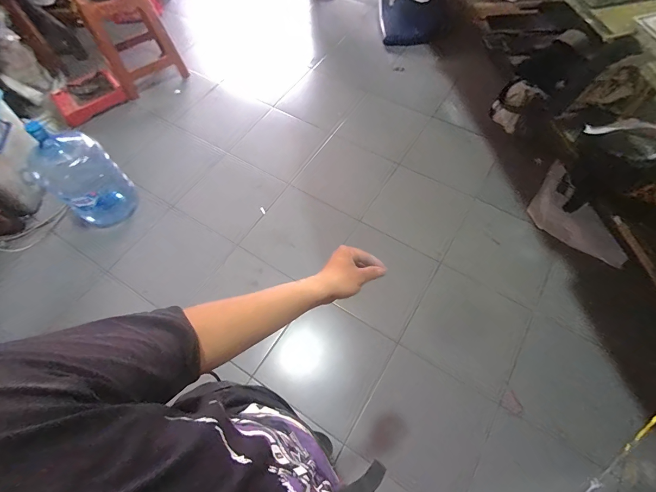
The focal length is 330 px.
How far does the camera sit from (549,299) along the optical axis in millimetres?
1328

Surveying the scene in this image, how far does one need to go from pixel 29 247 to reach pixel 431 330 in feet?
5.732

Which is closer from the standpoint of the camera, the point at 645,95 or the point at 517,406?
the point at 517,406

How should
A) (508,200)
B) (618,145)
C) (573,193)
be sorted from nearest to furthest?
(618,145)
(573,193)
(508,200)

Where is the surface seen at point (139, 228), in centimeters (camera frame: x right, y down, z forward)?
(-87.5, -7.9, 154.7)

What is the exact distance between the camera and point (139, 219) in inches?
61.78

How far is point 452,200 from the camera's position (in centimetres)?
159.1

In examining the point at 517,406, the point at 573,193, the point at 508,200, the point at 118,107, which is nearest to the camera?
the point at 517,406

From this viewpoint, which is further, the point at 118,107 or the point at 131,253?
the point at 118,107

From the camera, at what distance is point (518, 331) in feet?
4.334

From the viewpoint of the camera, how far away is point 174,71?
2.020 metres

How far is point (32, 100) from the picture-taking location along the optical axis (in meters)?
1.887

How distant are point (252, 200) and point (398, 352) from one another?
0.952 meters

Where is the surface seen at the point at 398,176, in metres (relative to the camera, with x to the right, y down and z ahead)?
(0.349, -0.344, 1.657)

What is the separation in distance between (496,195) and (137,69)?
2091mm

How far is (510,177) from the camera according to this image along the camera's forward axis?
1733 mm

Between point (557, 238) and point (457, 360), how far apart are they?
2.529 ft

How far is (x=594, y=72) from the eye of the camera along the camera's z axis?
4.599 ft

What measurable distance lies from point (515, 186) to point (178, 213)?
1684 mm

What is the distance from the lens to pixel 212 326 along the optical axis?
0.382 meters

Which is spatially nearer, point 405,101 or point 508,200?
point 508,200

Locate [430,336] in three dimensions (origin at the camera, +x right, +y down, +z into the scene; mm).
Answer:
(412, 364, 1342)

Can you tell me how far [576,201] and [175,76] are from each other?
224.6cm
